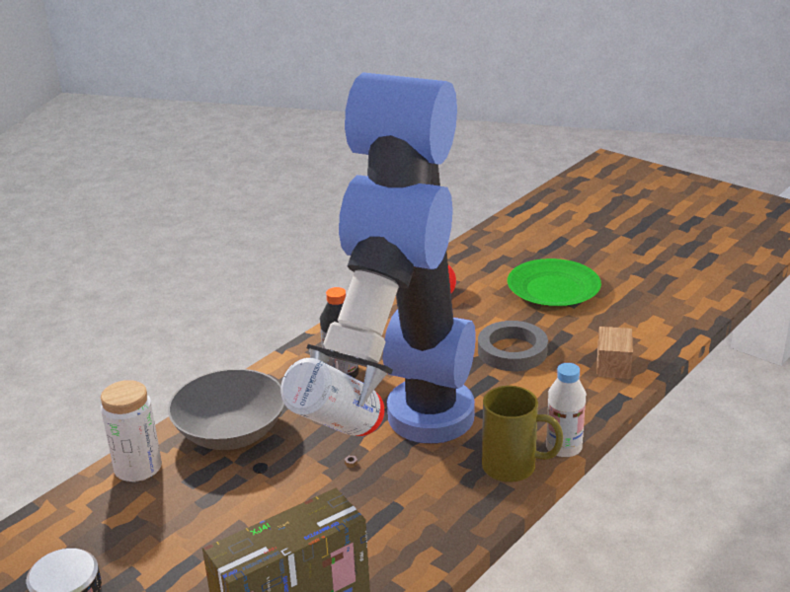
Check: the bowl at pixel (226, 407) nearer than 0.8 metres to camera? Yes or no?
No.

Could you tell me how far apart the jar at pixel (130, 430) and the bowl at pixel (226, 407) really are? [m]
0.21 metres.

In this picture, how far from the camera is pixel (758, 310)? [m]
3.08 metres.

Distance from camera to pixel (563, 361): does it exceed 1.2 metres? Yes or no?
Yes.

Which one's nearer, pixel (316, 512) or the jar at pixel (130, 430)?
Pixel (316, 512).

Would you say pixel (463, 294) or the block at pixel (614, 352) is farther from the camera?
Pixel (463, 294).

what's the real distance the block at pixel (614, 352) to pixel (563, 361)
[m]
0.10 metres.

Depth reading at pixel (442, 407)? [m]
1.56 metres.

